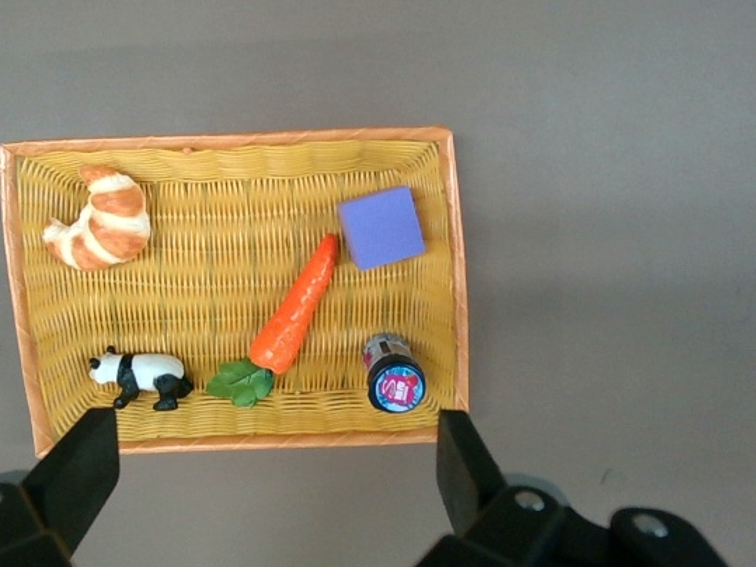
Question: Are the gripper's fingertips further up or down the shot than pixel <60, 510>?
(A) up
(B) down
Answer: A

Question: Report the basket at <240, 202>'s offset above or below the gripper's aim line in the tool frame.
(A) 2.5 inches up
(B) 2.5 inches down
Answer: A

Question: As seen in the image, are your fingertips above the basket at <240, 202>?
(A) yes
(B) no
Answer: B

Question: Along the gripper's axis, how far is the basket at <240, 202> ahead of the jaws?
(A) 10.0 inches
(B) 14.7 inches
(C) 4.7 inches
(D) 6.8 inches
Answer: B

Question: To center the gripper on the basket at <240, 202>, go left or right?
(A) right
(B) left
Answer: B

